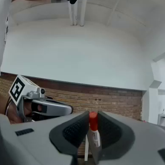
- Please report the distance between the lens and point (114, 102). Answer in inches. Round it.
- 42 inches
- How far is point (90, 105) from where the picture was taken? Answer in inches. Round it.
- 42 inches
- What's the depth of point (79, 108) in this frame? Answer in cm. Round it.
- 104 centimetres
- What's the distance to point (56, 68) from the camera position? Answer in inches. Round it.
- 40 inches
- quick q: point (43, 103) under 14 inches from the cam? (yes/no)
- yes
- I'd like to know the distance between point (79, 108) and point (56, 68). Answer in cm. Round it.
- 77 centimetres
